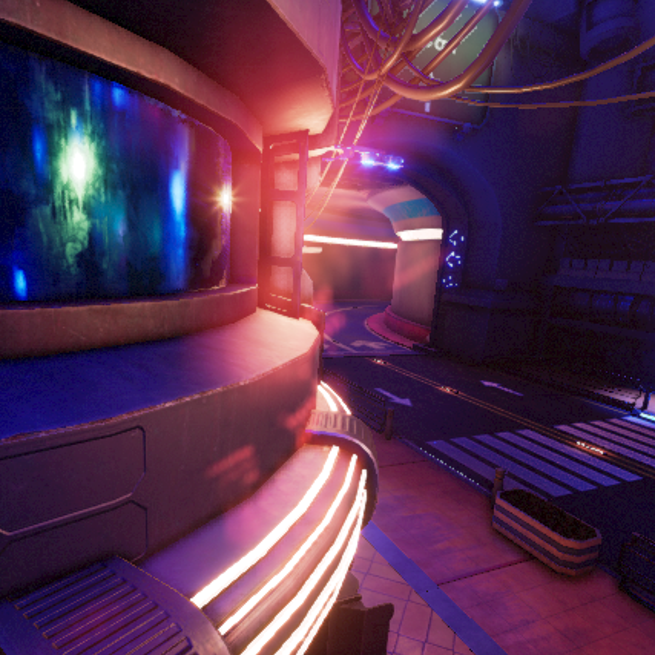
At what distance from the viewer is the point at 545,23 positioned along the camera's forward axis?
28.8m

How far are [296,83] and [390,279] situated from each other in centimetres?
7585

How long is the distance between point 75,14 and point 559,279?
32.7 metres

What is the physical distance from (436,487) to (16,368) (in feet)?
42.0

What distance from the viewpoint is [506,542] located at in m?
10.7

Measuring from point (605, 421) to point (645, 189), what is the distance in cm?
1293

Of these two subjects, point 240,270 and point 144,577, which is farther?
point 240,270

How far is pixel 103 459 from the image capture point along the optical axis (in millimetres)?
1748

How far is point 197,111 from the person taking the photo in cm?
288

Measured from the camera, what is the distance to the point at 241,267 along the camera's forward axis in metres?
4.18

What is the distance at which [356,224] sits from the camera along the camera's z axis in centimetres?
6957

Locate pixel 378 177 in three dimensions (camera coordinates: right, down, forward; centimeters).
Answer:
(314, -933, 3247)

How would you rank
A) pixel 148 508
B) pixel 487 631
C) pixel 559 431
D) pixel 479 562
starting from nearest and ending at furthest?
pixel 148 508 → pixel 487 631 → pixel 479 562 → pixel 559 431

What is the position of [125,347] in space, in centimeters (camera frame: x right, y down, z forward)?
(-99, 11, 237)

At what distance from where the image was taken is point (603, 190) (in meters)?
28.9

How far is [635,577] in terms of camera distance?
1006cm

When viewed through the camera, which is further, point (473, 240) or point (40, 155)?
point (473, 240)

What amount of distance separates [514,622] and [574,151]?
30320 millimetres

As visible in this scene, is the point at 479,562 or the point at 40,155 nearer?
the point at 40,155

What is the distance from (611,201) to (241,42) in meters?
29.3

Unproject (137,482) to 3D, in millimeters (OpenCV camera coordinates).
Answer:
(-764, 625, 1885)

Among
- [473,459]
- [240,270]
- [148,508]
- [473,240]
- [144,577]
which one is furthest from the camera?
[473,240]

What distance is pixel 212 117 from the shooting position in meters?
3.00
